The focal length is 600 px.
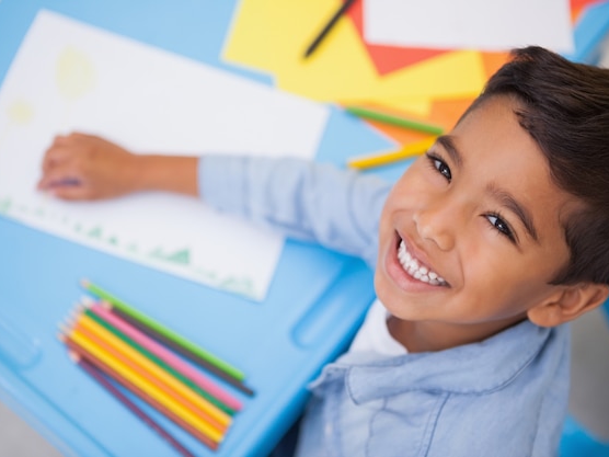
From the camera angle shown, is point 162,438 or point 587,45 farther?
point 587,45

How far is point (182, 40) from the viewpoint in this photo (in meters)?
0.66

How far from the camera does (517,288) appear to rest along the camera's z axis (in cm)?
45

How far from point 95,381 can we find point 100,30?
0.37 metres

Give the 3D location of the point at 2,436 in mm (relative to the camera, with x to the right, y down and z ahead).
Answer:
(-328, 226, 652)

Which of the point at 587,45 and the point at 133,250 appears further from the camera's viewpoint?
the point at 587,45

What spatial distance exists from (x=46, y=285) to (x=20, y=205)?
8 centimetres

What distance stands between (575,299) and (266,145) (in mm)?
329

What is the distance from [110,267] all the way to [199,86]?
0.22 meters

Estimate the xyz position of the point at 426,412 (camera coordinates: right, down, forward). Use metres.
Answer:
(0.10, 0.15, 0.50)

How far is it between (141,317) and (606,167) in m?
0.39

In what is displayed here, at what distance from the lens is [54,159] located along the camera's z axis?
0.58m

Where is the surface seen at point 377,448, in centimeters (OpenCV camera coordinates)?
(6, 19, 51)

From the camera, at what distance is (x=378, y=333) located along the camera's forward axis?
572mm

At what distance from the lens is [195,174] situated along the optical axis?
581 millimetres

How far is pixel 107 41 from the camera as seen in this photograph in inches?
25.4

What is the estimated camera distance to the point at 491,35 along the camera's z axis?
0.72m

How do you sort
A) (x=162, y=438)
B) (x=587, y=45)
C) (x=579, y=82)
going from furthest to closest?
(x=587, y=45)
(x=162, y=438)
(x=579, y=82)

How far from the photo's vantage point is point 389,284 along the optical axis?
494mm

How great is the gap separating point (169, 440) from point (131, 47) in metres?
0.40

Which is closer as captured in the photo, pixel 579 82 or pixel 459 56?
pixel 579 82

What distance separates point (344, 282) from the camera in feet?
1.93

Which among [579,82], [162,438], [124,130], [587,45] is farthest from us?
[587,45]
